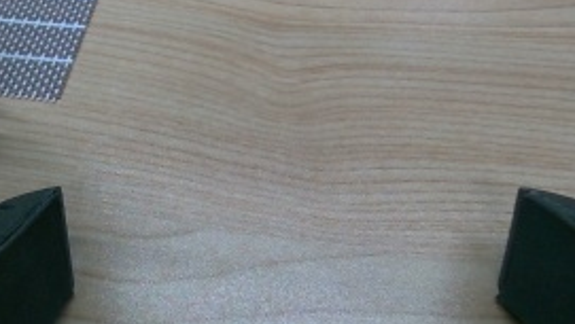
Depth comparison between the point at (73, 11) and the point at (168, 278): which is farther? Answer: The point at (73, 11)
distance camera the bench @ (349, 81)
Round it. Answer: 12 cm
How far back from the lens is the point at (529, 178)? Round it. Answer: 12 cm
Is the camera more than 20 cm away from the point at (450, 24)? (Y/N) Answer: N
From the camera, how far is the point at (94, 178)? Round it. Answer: 10 cm
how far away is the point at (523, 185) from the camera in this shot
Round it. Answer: 11 cm
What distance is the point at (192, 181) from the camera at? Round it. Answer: 11 cm
